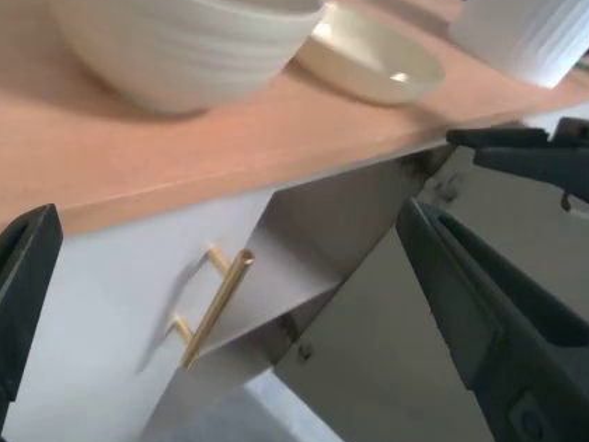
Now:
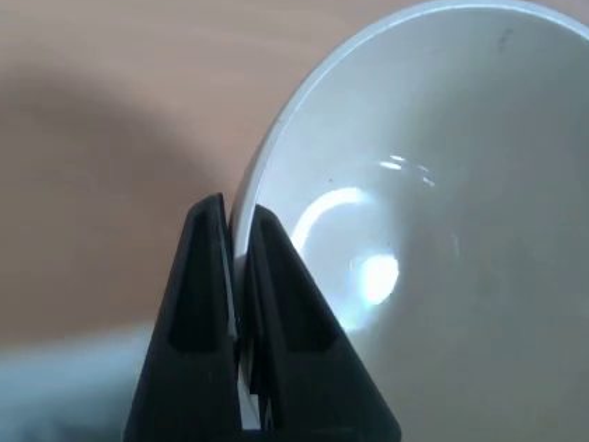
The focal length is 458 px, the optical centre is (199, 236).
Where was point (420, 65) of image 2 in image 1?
out of view
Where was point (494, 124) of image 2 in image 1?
out of view
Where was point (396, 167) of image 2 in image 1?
out of view
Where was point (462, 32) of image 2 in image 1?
out of view
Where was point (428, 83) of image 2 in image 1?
out of view
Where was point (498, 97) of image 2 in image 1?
out of view
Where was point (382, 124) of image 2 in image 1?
out of view
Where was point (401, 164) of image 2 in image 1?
out of view
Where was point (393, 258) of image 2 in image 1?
[360, 43]
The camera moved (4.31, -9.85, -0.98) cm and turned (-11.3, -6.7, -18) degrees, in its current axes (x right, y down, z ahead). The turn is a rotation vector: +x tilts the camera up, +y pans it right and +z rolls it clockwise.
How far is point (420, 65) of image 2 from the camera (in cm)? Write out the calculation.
In image 1: out of view, so can't triangulate
Depth by eye: about 13.7 cm
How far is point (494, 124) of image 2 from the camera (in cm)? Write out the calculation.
In image 1: out of view, so can't triangulate
Depth by eye: about 15.4 cm
